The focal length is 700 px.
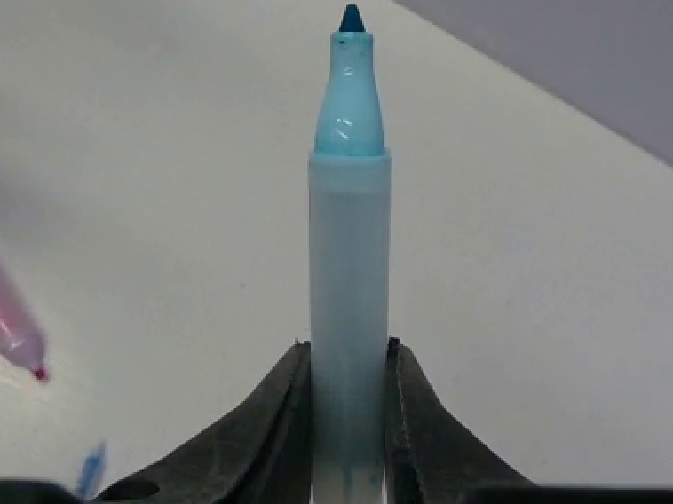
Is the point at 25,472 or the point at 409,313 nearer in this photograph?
the point at 25,472

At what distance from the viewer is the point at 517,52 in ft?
1.93

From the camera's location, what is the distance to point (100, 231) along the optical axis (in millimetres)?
458

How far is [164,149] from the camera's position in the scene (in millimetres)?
491

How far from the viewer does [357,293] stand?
0.408 ft

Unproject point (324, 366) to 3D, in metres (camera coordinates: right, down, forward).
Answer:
(-0.002, 0.021, 0.129)

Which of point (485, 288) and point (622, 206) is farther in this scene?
point (622, 206)

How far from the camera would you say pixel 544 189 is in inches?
22.30

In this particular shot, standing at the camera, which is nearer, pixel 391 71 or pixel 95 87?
pixel 95 87

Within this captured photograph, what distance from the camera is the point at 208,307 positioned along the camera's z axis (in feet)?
1.51

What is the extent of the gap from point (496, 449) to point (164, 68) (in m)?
0.36

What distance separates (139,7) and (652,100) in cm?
41.3

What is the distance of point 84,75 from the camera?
1.623 ft

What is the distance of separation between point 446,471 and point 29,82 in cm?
47.8

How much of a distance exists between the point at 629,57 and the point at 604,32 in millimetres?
30

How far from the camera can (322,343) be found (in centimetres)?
12.9

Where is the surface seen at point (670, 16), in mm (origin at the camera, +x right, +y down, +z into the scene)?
(245, -173, 502)

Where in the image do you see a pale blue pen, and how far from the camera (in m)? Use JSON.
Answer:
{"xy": [350, 281], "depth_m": 0.124}
